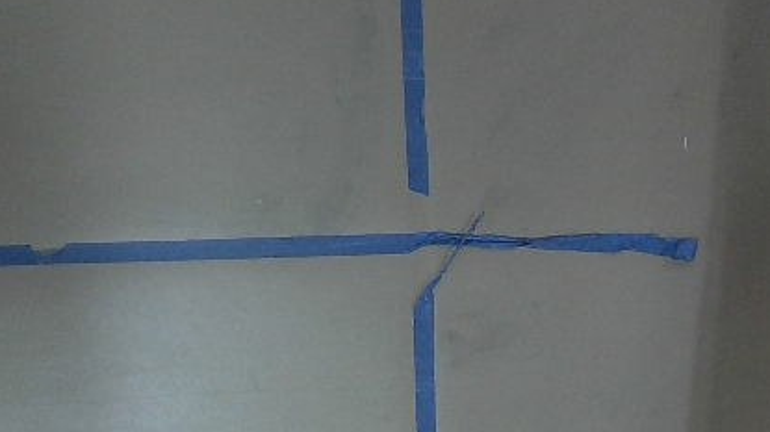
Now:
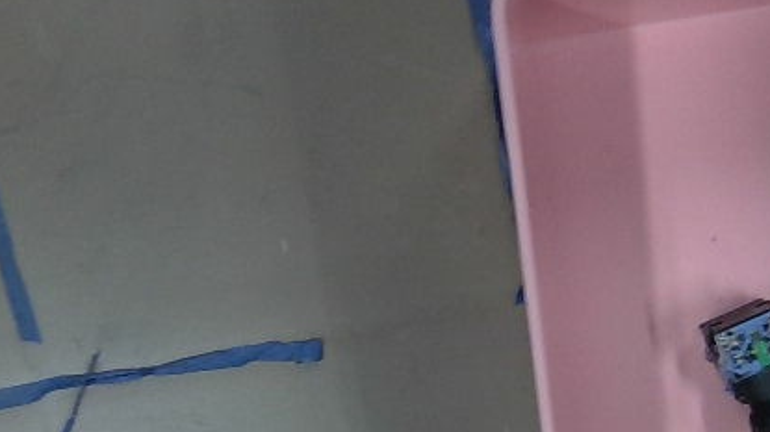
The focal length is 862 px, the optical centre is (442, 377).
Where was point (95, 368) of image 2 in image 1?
[474, 229]
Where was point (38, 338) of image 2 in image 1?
[425, 190]
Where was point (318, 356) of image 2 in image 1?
[689, 257]
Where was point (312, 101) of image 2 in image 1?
[748, 7]
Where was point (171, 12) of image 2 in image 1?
out of view
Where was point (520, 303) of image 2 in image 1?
out of view
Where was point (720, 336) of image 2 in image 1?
out of view
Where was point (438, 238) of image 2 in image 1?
out of view
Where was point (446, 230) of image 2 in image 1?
out of view
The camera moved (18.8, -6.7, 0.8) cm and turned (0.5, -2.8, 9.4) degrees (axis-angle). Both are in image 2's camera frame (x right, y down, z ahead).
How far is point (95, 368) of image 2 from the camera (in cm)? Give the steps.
In image 1: (474, 229)
Lens distortion: small
Without the rotation = (474, 229) rotated by (-0.5, 2.8, -9.4) degrees = (492, 230)
Disparity in x = 492 - 95 = 397 px
Pixels from centre = 492 - 442 = 50 px
Depth = (focal length * move right - pixels from centre * move ahead) / disparity = (862 * 18.8 - 50 * 0.8) / 397 = (16205.6 - 40) / 397 = 16165.6 / 397 = 40.7 cm
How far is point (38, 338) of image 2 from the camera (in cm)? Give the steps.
In image 1: (425, 190)
Lens distortion: small
Without the rotation = (425, 190) rotated by (-0.5, 2.8, -9.4) degrees = (437, 200)
Disparity in x = 437 - 38 = 399 px
Pixels from centre = 437 - 442 = -5 px
Depth = (focal length * move right - pixels from centre * move ahead) / disparity = (862 * 18.8 - (-5) * 0.8) / 399 = (16205.6 - (-4)) / 399 = 16209.6 / 399 = 40.6 cm
